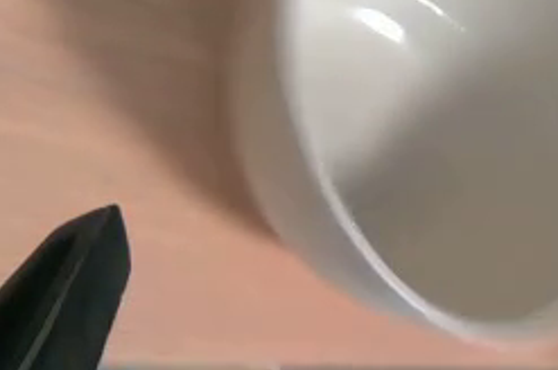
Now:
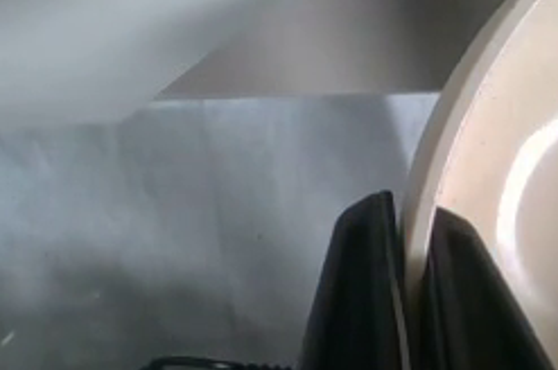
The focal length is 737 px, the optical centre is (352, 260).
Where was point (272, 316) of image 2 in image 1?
out of view
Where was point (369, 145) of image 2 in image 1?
hidden
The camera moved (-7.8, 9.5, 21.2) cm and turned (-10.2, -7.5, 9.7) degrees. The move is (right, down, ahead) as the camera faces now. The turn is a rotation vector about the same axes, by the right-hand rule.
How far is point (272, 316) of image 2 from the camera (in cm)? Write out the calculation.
Match in image 1: out of view, so can't triangulate
Depth ≈ 81.7 cm
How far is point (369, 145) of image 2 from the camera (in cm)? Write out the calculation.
Match in image 1: hidden, so can't triangulate
Depth ≈ 86.9 cm
